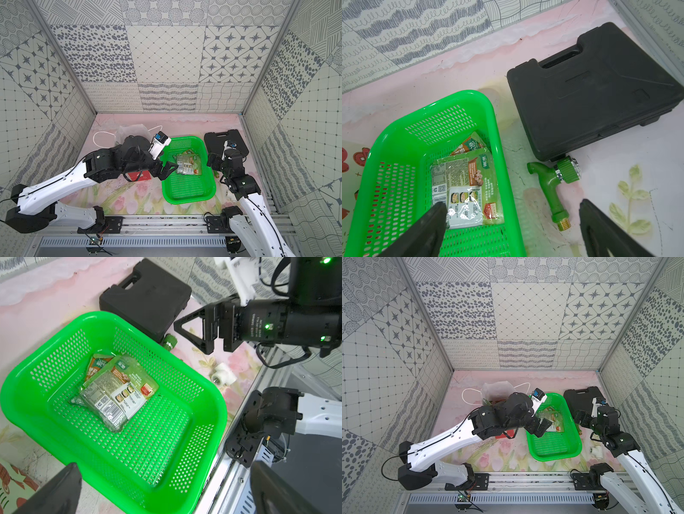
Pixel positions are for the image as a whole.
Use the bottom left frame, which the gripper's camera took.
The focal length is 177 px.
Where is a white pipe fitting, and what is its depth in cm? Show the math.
Location: (222, 376)
Edges: (215, 367), (229, 385)
Size in pixels = sqrt((229 - 215)^2 + (385 - 367)^2) = 23 px
Physical size: about 6.1 cm
Distance = focal length * physical size / size in pixels = 177 * 6.1 / 23 = 46.9 cm
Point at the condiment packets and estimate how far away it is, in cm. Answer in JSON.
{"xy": [112, 395], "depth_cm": 39.4}
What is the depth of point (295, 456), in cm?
46.7
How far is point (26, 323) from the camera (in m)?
0.454
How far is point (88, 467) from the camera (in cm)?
27.5
